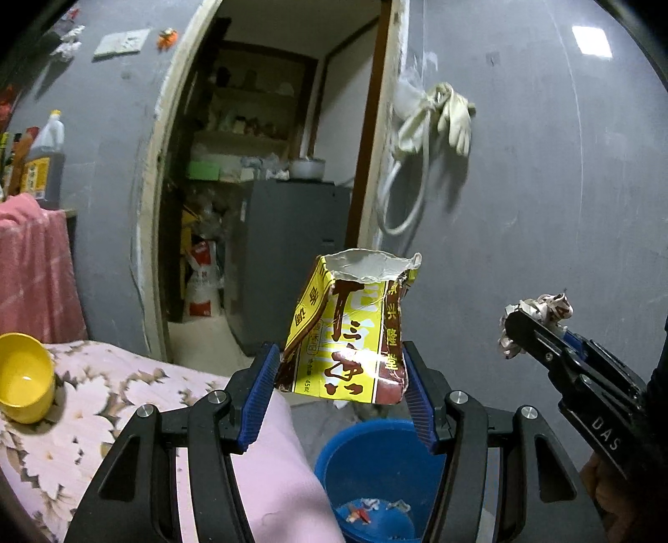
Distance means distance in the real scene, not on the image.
Measured point to point, pixel [272, 449] and pixel [446, 251] are 70 centimetres apart.
From the camera's viewpoint, the farther of pixel [526, 259] and pixel [270, 211] is pixel [270, 211].
In this photo, of pixel [517, 99] and pixel [281, 308], the one closer to the camera is pixel [517, 99].
Comparing how far pixel [357, 93] and pixel [272, 449] are from the camera, the nearer is pixel [272, 449].
